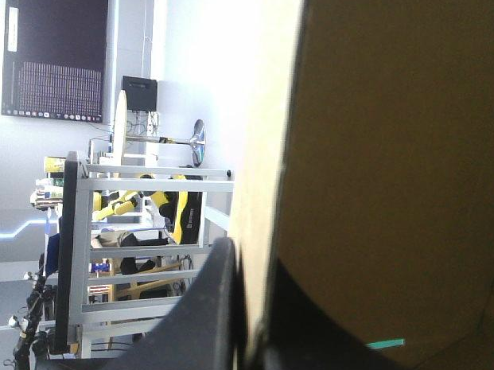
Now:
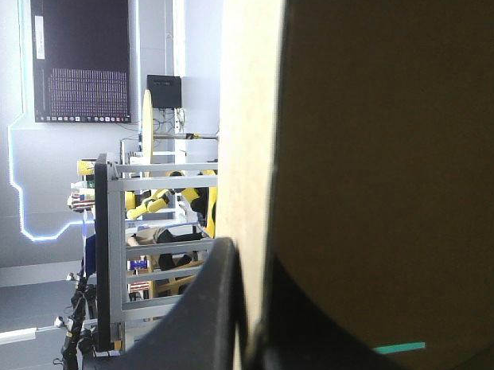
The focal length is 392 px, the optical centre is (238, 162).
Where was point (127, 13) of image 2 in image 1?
[107, 13]
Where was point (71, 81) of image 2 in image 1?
[43, 76]
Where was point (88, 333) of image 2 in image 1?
[43, 334]
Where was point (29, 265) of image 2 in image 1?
out of view
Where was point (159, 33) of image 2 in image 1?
[138, 35]
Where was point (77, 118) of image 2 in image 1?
[46, 114]
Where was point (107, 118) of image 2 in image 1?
[78, 117]
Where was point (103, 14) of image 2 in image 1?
[82, 11]
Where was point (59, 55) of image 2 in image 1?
[32, 49]
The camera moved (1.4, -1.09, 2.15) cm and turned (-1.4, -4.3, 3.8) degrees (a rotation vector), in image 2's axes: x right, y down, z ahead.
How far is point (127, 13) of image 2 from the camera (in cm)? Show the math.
In image 1: (107, 13)
Lens distortion: small
Without the rotation = (107, 13) rotated by (1.4, 4.3, -3.8) degrees = (128, 13)
Shift in x = 128 - 127 = 1 px, too small to triangulate
Depth ≈ 580.9 cm
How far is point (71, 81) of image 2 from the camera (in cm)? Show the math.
In image 1: (43, 76)
Lens distortion: small
Without the rotation = (43, 76) rotated by (1.4, 4.3, -3.8) degrees = (72, 81)
Shift in x = 72 - 71 = 1 px, too small to triangulate
Depth ≈ 563.8 cm
